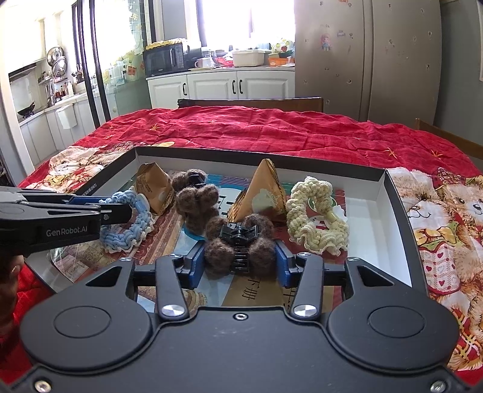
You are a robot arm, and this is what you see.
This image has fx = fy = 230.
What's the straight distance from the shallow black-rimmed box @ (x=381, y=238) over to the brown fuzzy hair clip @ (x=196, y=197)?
Approximately 165 mm.
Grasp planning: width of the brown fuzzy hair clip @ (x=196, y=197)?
Somewhere near 36 mm.
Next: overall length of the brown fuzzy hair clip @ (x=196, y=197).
Estimated 59 mm.
